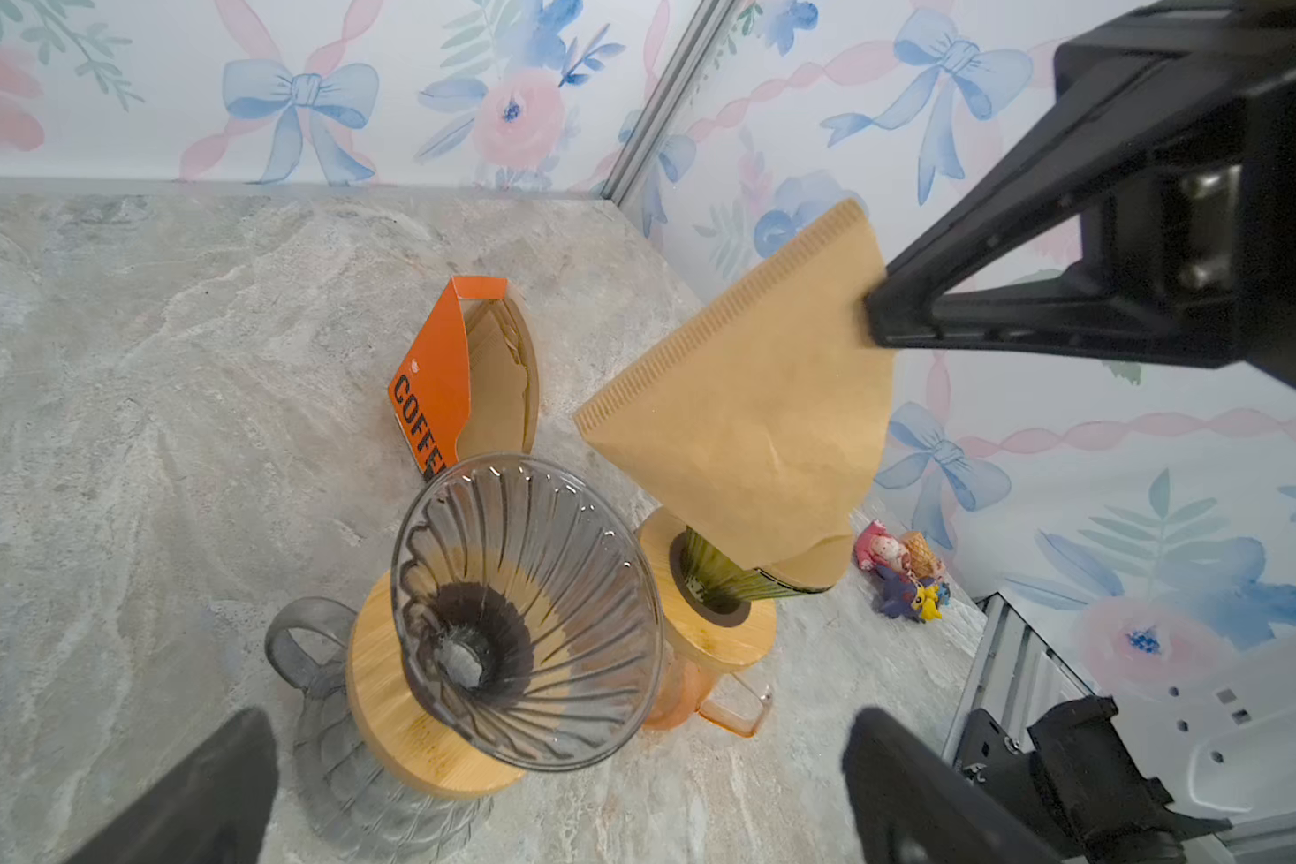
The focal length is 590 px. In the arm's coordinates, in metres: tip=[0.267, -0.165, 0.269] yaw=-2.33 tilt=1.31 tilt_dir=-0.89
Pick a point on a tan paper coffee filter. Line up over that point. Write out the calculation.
Tan paper coffee filter: pixel (743, 422)
Going straight down, the gripper lands: below the picture
Error right in the picture ≈ 0.065 m
Error up in the picture ≈ 0.097 m
Picture right, in the arm's axes = (cos(yaw), sin(yaw)) = (cos(-2.33), sin(-2.33)) = (-0.688, -0.725)
Picture up, in the arm's axes = (-sin(yaw), cos(yaw)) = (0.725, -0.688)
Move = error right × picture right + error up × picture up = 0.065 × (-0.688, -0.725) + 0.097 × (0.725, -0.688) = (0.026, -0.114) m
Goal = tip + move = (0.267, -0.165) + (0.026, -0.114) = (0.293, -0.279) m
Length of the move = √(0.026² + (-0.114)²) = 0.117 m
Lined up to begin with (within 0.02 m)? 0.117 ≥ 0.02, so no
